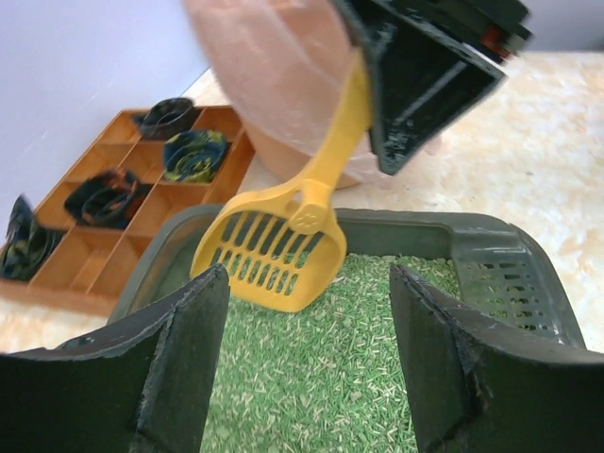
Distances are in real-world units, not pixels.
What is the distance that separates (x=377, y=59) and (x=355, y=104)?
3.8 cm

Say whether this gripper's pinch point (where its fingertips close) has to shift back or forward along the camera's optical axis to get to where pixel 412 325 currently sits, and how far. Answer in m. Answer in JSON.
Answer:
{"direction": "back", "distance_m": 0.037}

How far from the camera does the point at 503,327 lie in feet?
0.28

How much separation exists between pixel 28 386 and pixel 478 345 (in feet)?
0.24

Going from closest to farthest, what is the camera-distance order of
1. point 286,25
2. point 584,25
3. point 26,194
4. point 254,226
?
point 254,226
point 286,25
point 26,194
point 584,25

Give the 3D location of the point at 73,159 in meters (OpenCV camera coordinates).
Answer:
(-0.378, -0.110, 0.591)

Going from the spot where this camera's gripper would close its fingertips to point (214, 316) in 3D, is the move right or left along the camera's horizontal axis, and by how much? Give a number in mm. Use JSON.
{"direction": "left", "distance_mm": 33}

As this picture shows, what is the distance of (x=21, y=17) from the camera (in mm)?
493

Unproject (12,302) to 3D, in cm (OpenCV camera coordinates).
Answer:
(-37.8, 9.7, 46.8)

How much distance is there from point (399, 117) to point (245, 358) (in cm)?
25.7

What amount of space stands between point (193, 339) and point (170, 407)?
20 millimetres

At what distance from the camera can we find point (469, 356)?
0.238 feet

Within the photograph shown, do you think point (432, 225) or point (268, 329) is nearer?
point (432, 225)

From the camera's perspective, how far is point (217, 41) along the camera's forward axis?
12.52 inches

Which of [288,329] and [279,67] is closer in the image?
[279,67]

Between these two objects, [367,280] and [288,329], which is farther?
[367,280]

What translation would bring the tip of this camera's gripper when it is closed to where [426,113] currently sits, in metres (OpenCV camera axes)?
(0.061, -0.078, 0.043)

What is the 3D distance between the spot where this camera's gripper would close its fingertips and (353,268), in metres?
0.23

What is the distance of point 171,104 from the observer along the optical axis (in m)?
0.58

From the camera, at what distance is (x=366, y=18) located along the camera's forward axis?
0.505 ft

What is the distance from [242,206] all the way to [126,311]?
130mm

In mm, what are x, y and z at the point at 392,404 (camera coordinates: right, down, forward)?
(65, 134, 277)

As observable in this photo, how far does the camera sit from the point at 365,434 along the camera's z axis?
0.27 m

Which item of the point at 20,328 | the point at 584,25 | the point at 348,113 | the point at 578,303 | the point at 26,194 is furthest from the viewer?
the point at 584,25

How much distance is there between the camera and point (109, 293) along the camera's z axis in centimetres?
41.6

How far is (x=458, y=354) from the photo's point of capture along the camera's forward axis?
0.257ft

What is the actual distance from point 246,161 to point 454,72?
0.40 metres
